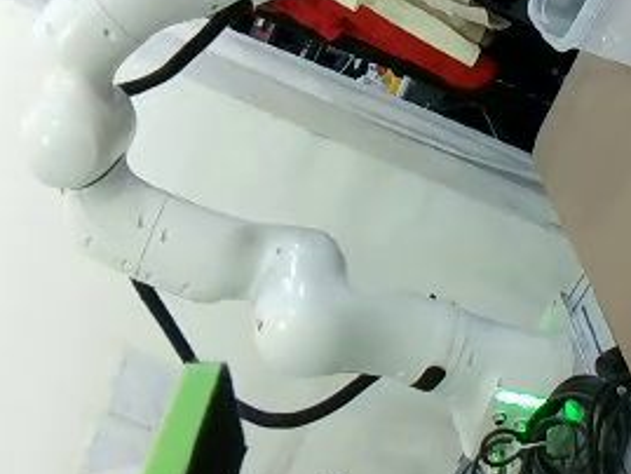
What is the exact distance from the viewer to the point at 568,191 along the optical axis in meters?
0.889

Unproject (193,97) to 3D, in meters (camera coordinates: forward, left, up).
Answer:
(2.015, 0.298, 0.329)

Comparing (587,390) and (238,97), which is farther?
(238,97)

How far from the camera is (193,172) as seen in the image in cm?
209.2

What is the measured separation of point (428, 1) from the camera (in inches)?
77.90

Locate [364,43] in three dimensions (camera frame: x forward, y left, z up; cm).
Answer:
(215.1, -12.2, 49.8)

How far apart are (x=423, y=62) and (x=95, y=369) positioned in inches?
49.49

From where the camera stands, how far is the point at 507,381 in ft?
3.253

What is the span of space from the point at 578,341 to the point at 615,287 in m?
0.336

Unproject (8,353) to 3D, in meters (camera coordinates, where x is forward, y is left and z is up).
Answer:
(2.386, 0.908, -0.354)

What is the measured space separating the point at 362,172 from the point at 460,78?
36.7 centimetres

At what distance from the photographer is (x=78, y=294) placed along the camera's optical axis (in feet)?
7.451

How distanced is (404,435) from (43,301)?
3.491 feet

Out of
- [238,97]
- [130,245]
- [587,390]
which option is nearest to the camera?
[587,390]

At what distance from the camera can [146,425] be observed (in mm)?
2449

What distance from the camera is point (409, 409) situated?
90.33 inches

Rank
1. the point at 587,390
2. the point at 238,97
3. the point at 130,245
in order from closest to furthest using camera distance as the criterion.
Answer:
the point at 587,390 < the point at 130,245 < the point at 238,97

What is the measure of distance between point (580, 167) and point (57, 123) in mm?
577

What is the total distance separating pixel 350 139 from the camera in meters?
2.075

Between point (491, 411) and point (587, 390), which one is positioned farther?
point (491, 411)

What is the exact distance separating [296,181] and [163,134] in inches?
13.75

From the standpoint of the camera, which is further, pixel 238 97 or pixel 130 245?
pixel 238 97

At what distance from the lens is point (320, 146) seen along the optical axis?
80.37 inches
